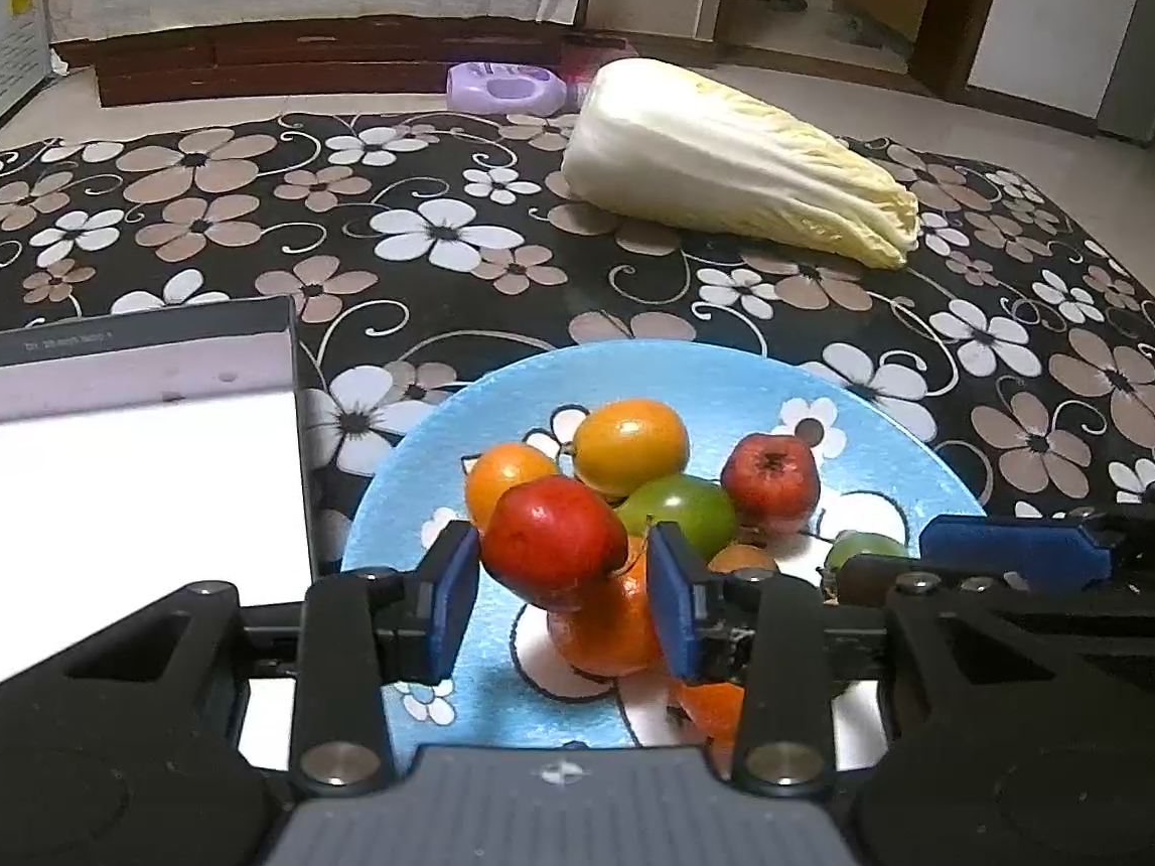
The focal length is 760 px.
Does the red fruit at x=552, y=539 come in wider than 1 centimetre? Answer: yes
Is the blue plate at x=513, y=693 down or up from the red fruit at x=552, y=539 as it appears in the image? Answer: down
